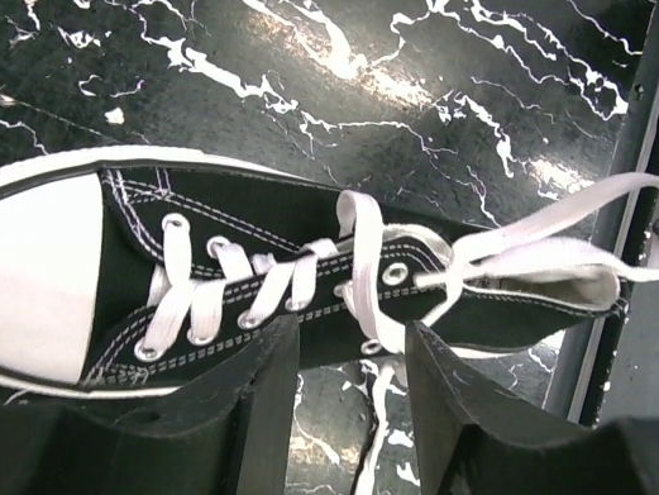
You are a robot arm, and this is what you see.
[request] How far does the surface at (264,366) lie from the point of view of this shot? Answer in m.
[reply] 0.102 m
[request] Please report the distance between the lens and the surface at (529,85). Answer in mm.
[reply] 269 mm
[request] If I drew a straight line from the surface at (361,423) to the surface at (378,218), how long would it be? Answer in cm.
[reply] 12.0 cm
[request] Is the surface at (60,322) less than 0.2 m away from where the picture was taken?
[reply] yes
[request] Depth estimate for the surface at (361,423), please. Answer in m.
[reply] 0.235 m
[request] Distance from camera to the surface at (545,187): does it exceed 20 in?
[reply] no
